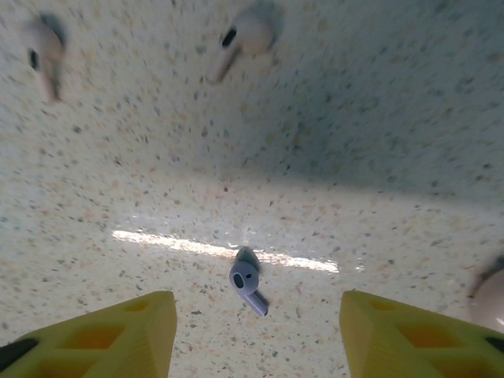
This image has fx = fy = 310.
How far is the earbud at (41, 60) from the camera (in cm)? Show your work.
Real span ~ 1.5 cm
Edges: (29, 65), (62, 54)
Span in the image = sqrt((62 - 29)**2 + (65 - 54)**2) = 35 px
Distance from the camera = focal length * real span / span in the image = 310 * 1.5 / 35 = 13.3 cm
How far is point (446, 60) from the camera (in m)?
0.12
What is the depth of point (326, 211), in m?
0.14
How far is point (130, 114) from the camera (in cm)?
14.0
